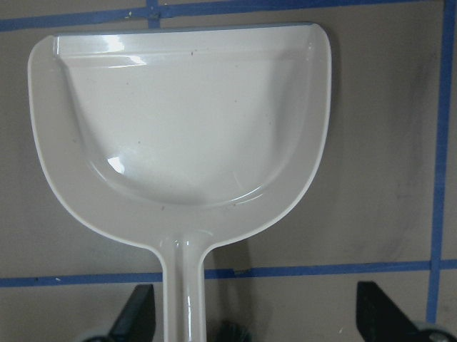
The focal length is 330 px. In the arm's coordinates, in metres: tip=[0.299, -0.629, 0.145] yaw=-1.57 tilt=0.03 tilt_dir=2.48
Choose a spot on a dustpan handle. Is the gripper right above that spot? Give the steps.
Dustpan handle: pixel (184, 320)
Spot straight below the gripper: (249, 233)
Error right in the image ≈ -0.049 m
Error up in the image ≈ -0.063 m
Image right, in the arm's axes = (cos(yaw), sin(yaw)) = (cos(-1.57), sin(-1.57)) = (0.001, -1.000)
Image up, in the arm's axes = (-sin(yaw), cos(yaw)) = (1.000, 0.001)
Move = error right * image right + error up * image up = -0.049 * (0.001, -1.000) + (-0.063) * (1.000, 0.001) = (-0.063, 0.049) m
New position = tip + move = (0.299, -0.629) + (-0.063, 0.049) = (0.236, -0.580) m
Length of the move = sqrt((-0.063)^2 + 0.049^2) = 0.080 m
Lined up (within 0.02 m)? 0.080 >= 0.02, so no
